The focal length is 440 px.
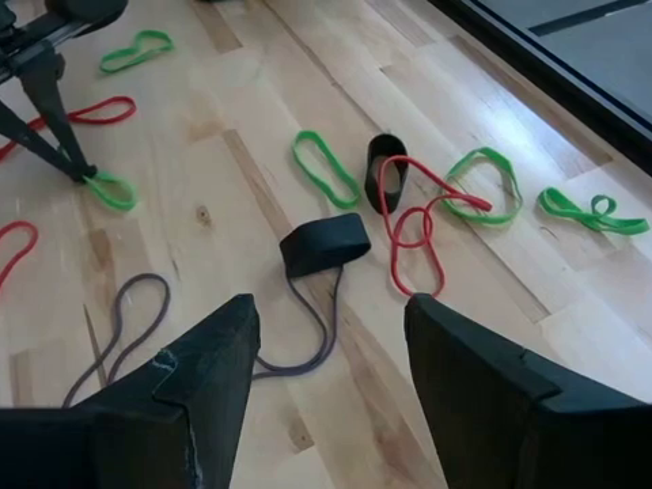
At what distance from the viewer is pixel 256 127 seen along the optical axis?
1.068ft

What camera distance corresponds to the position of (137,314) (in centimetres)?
24.1

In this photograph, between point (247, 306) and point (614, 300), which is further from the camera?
point (614, 300)

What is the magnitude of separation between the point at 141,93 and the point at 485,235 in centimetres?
28.3

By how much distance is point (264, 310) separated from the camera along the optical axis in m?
0.244

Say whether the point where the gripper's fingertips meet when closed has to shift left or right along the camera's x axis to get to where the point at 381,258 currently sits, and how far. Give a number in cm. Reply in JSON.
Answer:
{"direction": "right", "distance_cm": 2.9}

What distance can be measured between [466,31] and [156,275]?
33.3cm

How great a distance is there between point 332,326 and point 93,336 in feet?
0.429

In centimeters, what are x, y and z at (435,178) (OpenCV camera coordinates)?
(6.8, -4.2, 28.3)

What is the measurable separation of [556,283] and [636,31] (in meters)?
2.078

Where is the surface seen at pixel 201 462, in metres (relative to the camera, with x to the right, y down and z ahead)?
(-0.018, 0.031, 0.062)

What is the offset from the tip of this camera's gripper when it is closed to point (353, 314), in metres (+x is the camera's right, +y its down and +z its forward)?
(0.012, 0.020, 0.133)

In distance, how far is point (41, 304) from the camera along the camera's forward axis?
0.243 metres

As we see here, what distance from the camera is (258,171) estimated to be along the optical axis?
0.300 meters

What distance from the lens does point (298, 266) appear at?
0.793ft

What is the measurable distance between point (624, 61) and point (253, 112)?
1.880m

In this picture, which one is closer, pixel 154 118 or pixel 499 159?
pixel 499 159

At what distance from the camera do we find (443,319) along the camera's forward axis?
9.1cm

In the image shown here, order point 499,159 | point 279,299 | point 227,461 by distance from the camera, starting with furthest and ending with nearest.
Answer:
point 499,159 > point 279,299 > point 227,461

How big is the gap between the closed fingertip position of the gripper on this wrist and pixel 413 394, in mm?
129

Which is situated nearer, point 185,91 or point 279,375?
point 279,375

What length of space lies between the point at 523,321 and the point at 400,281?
0.221 ft

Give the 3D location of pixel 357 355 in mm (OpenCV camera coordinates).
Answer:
(16, 57, 230)

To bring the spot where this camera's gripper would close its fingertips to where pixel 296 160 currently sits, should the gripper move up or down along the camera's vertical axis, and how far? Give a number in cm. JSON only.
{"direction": "up", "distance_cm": 7.6}

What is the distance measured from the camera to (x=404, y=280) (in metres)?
0.254

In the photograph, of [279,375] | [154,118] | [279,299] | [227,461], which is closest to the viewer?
[227,461]

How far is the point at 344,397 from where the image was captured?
218 millimetres
